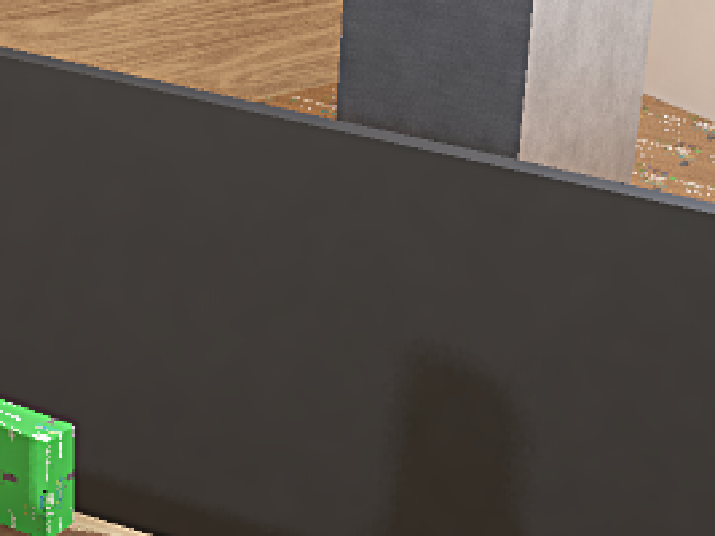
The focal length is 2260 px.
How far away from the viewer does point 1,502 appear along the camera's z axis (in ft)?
4.834

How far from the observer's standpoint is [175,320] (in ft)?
6.006

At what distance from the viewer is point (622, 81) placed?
292.5cm

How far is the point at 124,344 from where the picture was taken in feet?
6.109
